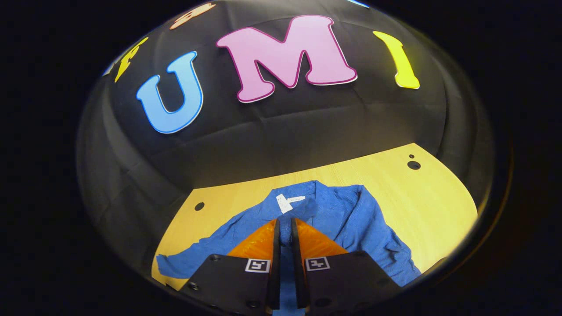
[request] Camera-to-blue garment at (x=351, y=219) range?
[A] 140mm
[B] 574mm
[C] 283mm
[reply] [C] 283mm
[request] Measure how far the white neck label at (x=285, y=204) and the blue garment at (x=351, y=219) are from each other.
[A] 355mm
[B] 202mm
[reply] [B] 202mm
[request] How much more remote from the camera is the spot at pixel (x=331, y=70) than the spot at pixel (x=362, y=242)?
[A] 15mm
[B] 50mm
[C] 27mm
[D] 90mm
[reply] [D] 90mm
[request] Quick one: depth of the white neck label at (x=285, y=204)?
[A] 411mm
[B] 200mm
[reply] [A] 411mm
